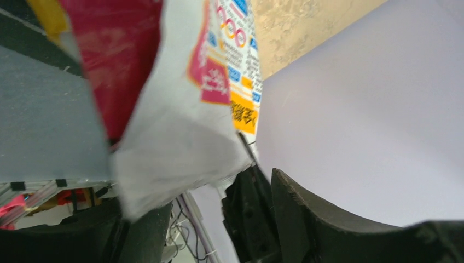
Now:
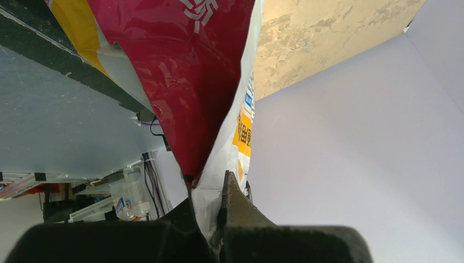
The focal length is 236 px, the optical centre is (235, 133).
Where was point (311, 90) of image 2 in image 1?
[320, 60]
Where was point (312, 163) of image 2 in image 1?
[332, 136]
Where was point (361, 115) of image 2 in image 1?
[378, 79]
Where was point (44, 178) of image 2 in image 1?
[65, 184]
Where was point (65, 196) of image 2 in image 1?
[91, 204]
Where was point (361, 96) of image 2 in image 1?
[376, 58]
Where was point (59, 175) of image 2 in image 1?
[79, 179]
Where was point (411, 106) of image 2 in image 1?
[433, 60]
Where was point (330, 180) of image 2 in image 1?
[352, 151]
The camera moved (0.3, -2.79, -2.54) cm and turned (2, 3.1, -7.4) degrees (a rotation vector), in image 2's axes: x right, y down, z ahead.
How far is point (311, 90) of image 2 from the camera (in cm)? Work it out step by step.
Same point in image 1: (320, 60)
Lens distortion: small
Corrected for the turn = (320, 60) rotated by (-2, -3.1, 7.4) degrees = (313, 81)
Parallax in y = 81 - 90 = -9 px, too small to triangulate
Depth: about 84.3 cm
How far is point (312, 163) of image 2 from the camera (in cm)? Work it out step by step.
Same point in image 1: (332, 136)
Lens distortion: small
Corrected for the turn = (332, 136) rotated by (-2, -3.1, 7.4) degrees = (316, 156)
Parallax in y = 156 - 163 = -7 px, too small to triangulate
Depth: about 79.3 cm
